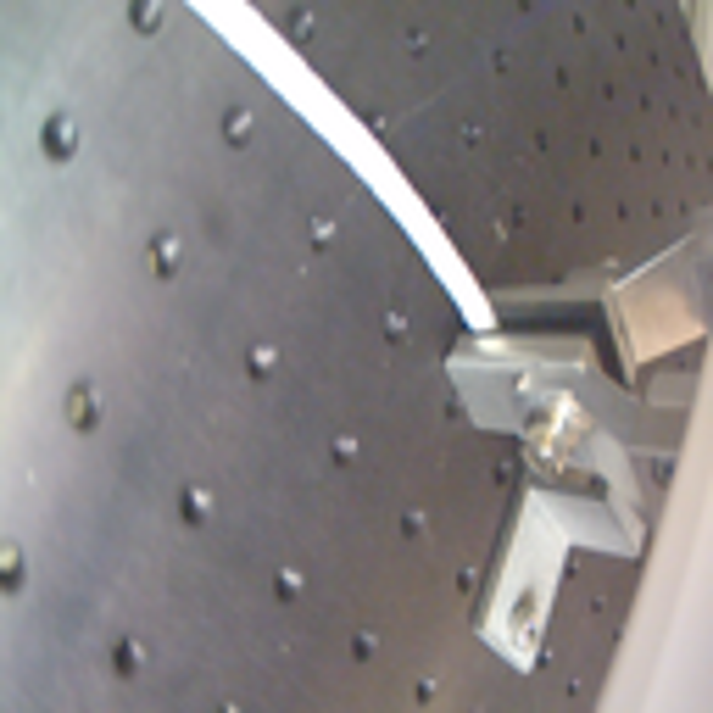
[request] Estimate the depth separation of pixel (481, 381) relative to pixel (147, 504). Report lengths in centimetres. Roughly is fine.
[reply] 3 cm
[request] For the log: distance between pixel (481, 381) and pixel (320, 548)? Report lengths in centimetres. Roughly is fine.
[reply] 5 cm
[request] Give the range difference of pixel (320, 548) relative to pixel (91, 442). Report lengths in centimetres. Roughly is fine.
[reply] 3 cm
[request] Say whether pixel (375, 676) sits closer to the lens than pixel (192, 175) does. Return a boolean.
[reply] false
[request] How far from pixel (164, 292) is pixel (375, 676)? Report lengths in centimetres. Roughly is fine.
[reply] 8 cm
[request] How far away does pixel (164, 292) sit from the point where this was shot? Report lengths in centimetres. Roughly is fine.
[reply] 10 cm
